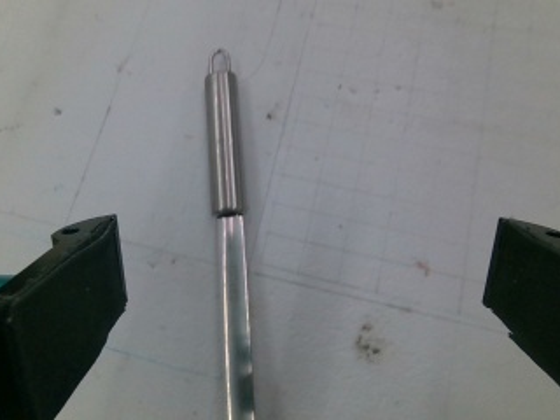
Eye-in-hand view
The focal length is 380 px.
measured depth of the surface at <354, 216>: 24 centimetres
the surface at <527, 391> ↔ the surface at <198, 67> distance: 29 centimetres
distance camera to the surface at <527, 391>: 21 centimetres
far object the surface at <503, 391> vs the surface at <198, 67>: the surface at <198, 67>
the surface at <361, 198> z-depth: 24 centimetres
